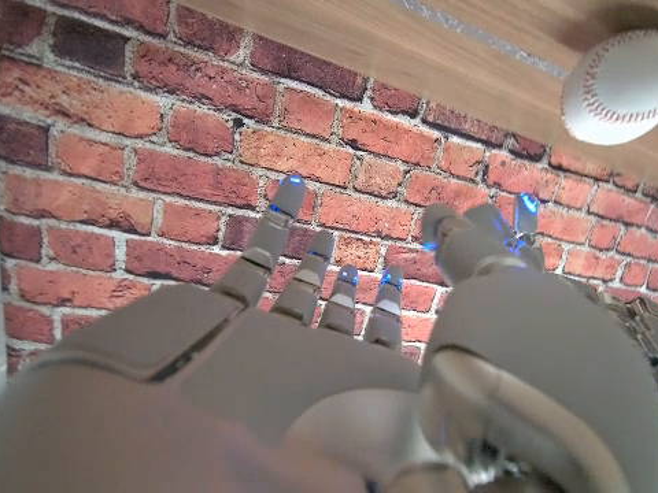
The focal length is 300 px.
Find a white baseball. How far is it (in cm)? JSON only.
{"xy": [621, 86], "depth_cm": 20.9}
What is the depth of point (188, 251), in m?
0.52
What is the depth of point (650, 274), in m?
0.81
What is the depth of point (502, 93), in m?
0.41
